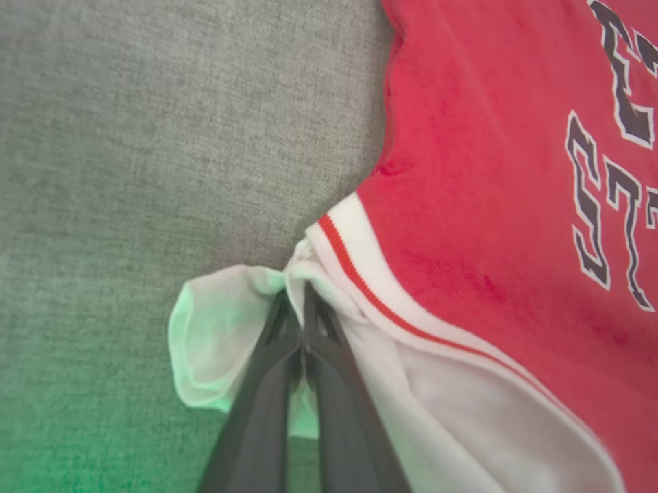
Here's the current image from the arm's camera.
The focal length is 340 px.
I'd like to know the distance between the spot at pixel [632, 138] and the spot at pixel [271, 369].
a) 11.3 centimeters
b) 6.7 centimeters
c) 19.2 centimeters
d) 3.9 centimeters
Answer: c
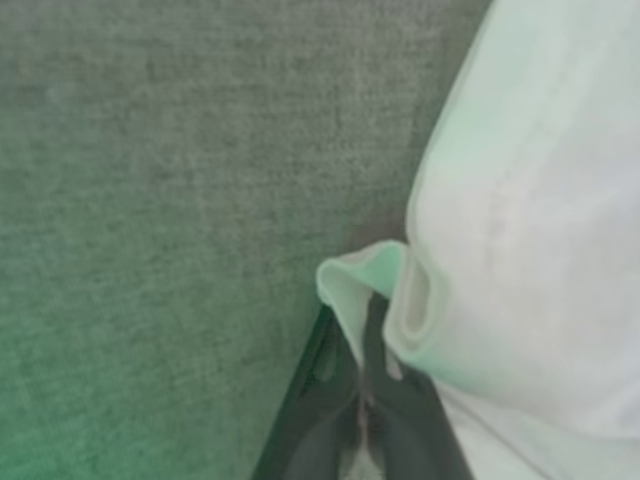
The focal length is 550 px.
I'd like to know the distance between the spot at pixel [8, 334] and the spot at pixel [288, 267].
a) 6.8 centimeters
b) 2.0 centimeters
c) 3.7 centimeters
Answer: c
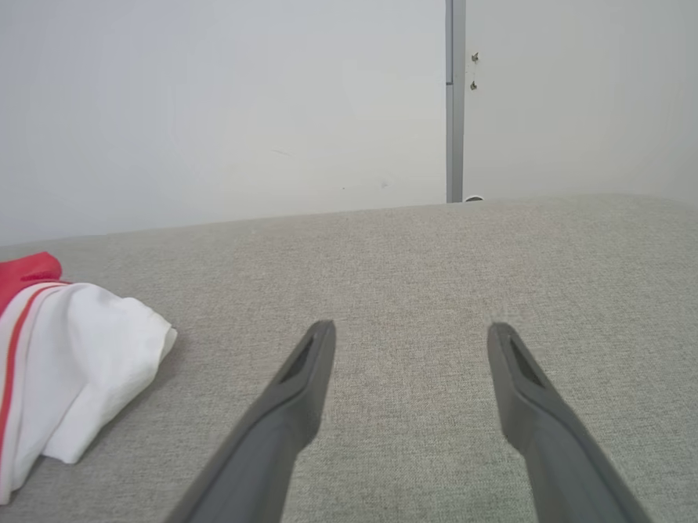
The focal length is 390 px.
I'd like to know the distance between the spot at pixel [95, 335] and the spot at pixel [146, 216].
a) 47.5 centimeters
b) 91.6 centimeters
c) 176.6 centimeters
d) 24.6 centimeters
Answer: a
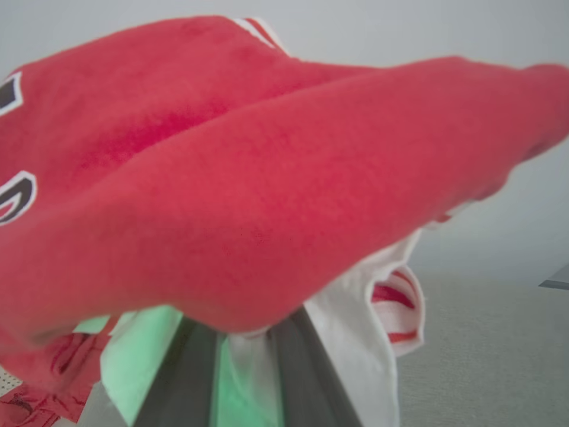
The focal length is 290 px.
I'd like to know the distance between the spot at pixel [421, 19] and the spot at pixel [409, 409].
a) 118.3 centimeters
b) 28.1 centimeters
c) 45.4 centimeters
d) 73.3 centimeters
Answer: c
